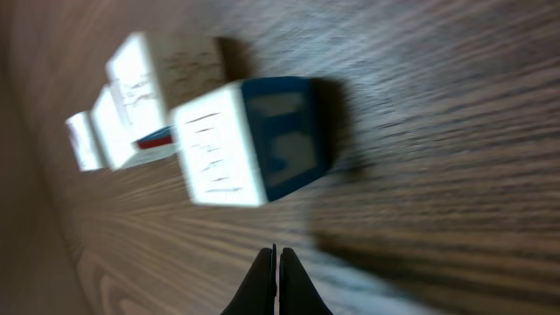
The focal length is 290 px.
Measure the width of the whitish drawn-on cube at x=251, y=153 from the image. Roughly is fine. -> 1 inch
depth from camera for the whitish drawn-on cube at x=251, y=153
Roughly is fine. -> 3 inches
